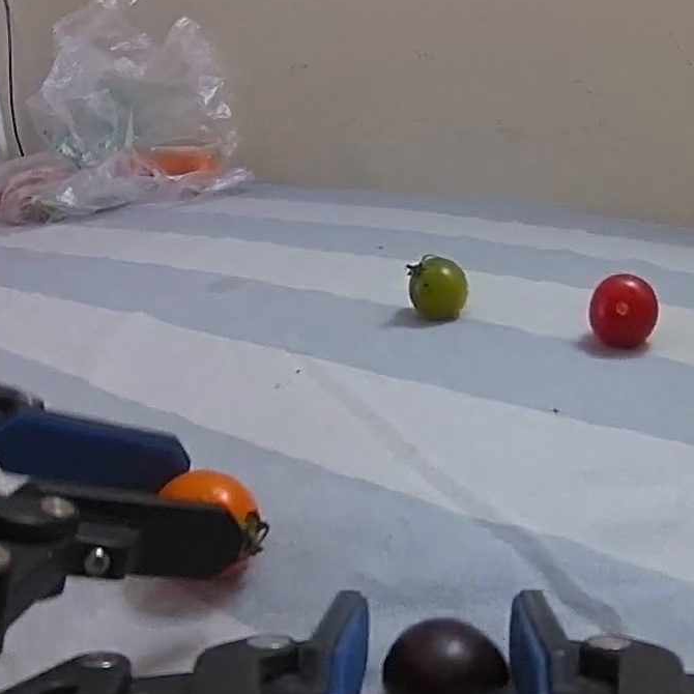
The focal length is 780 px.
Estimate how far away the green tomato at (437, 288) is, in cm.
34.1
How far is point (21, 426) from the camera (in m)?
0.17
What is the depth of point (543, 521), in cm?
21.4
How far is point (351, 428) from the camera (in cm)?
26.2
